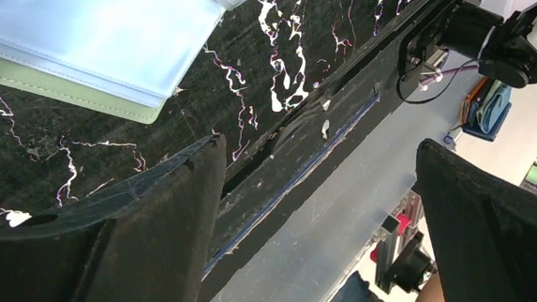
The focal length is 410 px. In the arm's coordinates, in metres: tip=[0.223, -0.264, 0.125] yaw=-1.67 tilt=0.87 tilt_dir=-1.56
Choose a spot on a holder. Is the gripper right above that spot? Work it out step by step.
Holder: at (77, 16)
Where the gripper would land: (162, 34)
Error right in the picture ≈ -0.030 m
Error up in the picture ≈ 0.026 m
Picture right, in the arm's axes = (cos(yaw), sin(yaw)) = (cos(-1.67), sin(-1.67)) = (-0.099, -0.995)
Picture up, in the arm's axes = (-sin(yaw), cos(yaw)) = (0.995, -0.099)
Move = error right × picture right + error up × picture up = -0.030 × (-0.099, -0.995) + 0.026 × (0.995, -0.099) = (0.029, 0.027) m
New position = tip + move = (0.223, -0.264) + (0.029, 0.027) = (0.252, -0.237) m
Distance to move = √(0.029² + 0.027²) = 0.040 m
Lined up (within 0.02 m)? 0.040 ≥ 0.02, so no
